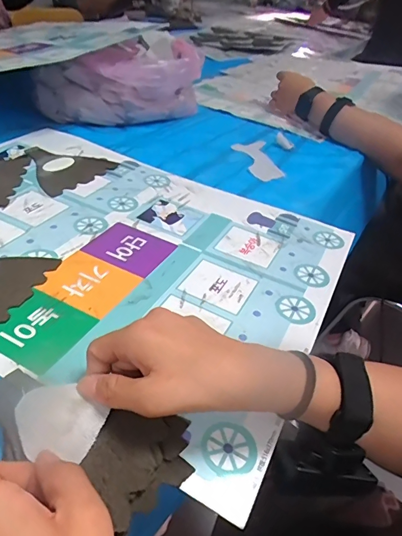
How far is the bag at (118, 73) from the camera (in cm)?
73.1
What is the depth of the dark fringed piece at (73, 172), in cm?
59.0
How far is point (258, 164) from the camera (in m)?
0.680
